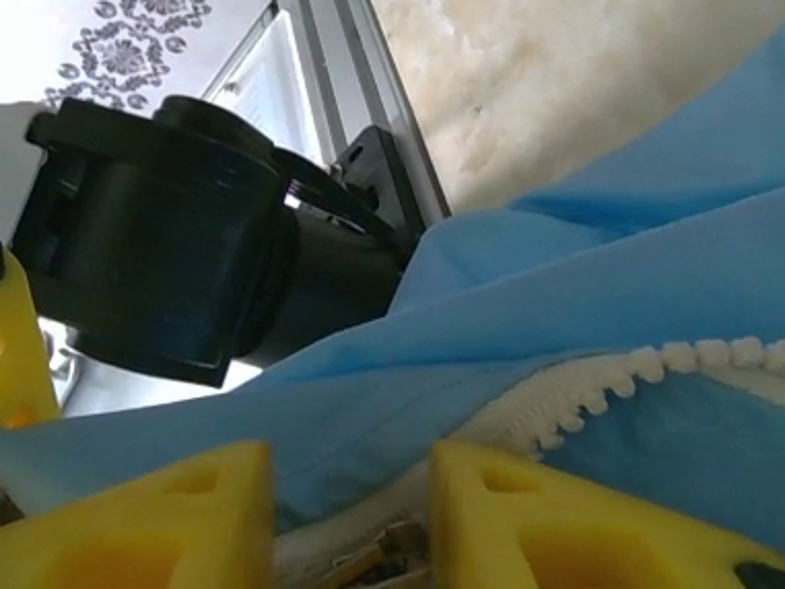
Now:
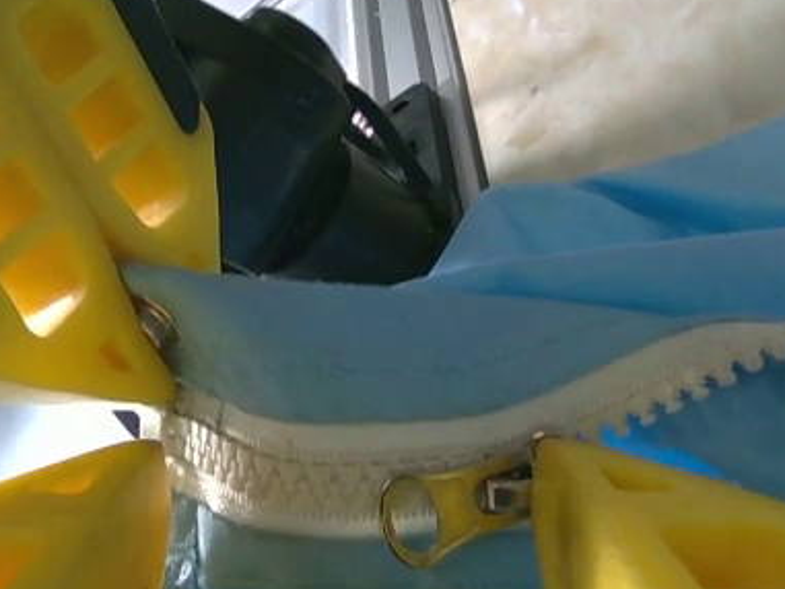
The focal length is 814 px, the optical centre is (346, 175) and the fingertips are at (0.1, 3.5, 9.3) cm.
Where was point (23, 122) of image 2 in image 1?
out of view
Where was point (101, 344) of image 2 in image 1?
out of view
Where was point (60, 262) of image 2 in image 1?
out of view
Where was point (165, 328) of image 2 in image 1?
out of view
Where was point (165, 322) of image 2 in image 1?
out of view
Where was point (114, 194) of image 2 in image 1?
out of view
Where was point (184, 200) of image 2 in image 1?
[1, 352]
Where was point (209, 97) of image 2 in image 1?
[128, 201]
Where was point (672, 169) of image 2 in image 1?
[603, 171]
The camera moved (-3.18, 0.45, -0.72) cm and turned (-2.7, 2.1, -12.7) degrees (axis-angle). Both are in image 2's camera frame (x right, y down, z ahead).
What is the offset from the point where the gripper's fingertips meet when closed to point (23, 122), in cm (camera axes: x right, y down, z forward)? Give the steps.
Same point in image 1: out of view, so can't triangulate
Depth by eye ≈ 9.7 cm
Right of the camera = (x − centre x) × depth ÷ focal length = (23 − 346) × 9.7 ÷ 814 = -3.8 cm
Down from the camera = (y − centre y) × depth ÷ focal length = (122 − 175) × 9.7 ÷ 814 = -0.6 cm
From the fingertips = (right, down, depth) − fingertips = (-3.8, -0.6, 9.7) − (0.1, 3.5, 9.3) = (-3.9, -4.1, 0.4) cm
Between the fingers? no
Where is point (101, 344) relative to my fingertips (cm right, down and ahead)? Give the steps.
Same point in image 1: out of view, so can't triangulate
Depth by eye ≈ 10.3 cm
Right of the camera = (x − centre x) × depth ÷ focal length = (101 − 346) × 10.3 ÷ 814 = -3.1 cm
Down from the camera = (y − centre y) × depth ÷ focal length = (344 − 175) × 10.3 ÷ 814 = 2.1 cm
From the fingertips = (right, down, depth) − fingertips = (-3.1, 2.1, 10.3) − (0.1, 3.5, 9.3) = (-3.2, -1.4, 1.0) cm
Between the fingers? maybe
